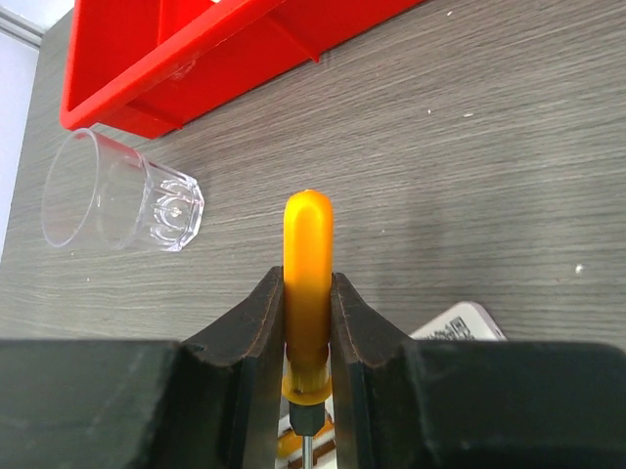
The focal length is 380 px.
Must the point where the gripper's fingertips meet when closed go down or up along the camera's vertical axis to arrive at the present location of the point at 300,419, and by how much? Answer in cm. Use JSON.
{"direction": "down", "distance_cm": 4.6}

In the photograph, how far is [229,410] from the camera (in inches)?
2.13

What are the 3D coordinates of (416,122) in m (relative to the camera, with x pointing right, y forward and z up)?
(0.057, 0.212, 0.062)

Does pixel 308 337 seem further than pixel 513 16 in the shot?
No

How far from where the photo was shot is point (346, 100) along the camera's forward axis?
0.798ft

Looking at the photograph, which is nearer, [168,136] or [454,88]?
[454,88]

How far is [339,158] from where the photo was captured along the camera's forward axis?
23.9 centimetres

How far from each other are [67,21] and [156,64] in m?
0.504

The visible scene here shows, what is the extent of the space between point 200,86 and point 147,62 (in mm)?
43

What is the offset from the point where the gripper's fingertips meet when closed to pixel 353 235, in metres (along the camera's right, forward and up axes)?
(0.026, 0.074, 0.017)

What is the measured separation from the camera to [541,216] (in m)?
0.169

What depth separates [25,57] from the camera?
0.671m

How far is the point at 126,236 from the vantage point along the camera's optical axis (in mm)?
268

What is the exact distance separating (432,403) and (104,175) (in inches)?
10.07

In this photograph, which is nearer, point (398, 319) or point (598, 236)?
point (598, 236)

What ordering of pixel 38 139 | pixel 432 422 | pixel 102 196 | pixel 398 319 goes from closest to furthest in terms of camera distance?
pixel 432 422, pixel 398 319, pixel 102 196, pixel 38 139

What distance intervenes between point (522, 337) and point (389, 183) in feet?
0.333

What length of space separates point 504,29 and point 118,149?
0.241 m

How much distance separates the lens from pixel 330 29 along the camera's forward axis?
0.231m

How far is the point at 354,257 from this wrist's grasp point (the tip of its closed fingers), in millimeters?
76

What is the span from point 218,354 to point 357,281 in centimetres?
15.1

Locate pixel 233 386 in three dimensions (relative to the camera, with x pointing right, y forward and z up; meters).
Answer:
(-0.010, 0.047, -0.019)

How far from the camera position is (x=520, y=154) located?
7.02 inches

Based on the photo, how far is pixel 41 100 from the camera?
1.939 ft

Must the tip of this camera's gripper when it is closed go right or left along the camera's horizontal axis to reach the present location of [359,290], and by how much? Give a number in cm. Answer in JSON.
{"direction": "right", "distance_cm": 2.8}

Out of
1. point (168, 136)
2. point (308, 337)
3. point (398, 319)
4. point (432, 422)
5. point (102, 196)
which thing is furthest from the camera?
point (168, 136)

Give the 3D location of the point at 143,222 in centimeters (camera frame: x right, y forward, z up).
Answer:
(-12.2, 27.1, 0.8)
